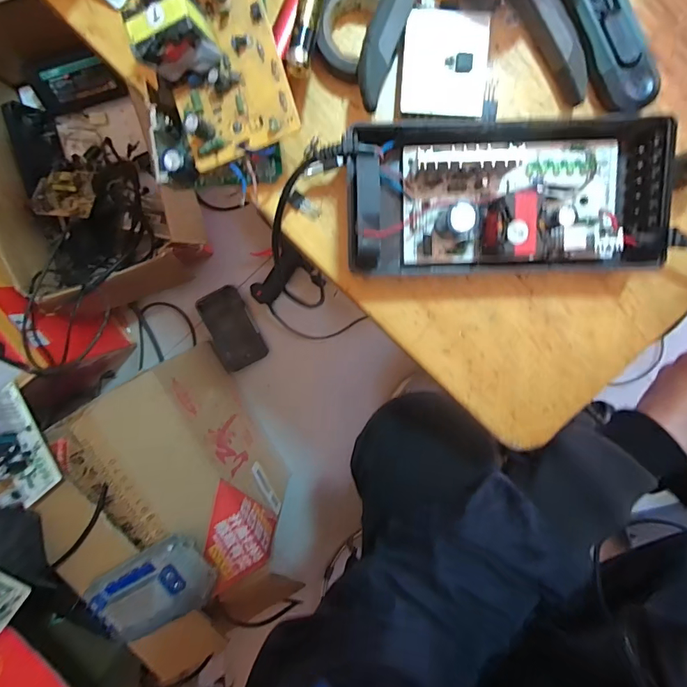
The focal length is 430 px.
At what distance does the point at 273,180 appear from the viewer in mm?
273

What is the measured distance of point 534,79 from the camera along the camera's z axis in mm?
265

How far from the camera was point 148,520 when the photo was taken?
1.829 feet

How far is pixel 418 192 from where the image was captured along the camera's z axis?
263 millimetres

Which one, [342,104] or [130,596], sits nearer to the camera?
[342,104]

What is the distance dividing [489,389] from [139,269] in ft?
1.856

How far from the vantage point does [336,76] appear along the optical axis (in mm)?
265

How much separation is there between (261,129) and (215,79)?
0.104 ft

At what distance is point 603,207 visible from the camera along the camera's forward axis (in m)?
0.263

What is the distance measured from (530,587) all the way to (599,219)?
0.254 m

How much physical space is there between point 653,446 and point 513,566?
5.22 inches

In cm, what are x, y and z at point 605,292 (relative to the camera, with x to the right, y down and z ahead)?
(16.9, -3.3, 28.1)

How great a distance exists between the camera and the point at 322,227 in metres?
0.279

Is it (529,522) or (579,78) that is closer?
(579,78)

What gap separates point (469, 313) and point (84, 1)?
0.305 meters

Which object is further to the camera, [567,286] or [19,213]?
[19,213]

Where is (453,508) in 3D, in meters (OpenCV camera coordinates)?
(0.088, 0.132, 0.347)

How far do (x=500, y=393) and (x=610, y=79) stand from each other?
0.196m

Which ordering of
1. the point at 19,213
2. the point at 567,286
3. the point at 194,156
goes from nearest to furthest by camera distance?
the point at 194,156 → the point at 567,286 → the point at 19,213

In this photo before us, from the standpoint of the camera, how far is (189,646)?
2.047 feet

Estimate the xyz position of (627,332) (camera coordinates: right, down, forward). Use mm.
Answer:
(186, -8, 285)

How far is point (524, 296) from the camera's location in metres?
0.281

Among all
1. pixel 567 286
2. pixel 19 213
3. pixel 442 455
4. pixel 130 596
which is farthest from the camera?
pixel 19 213
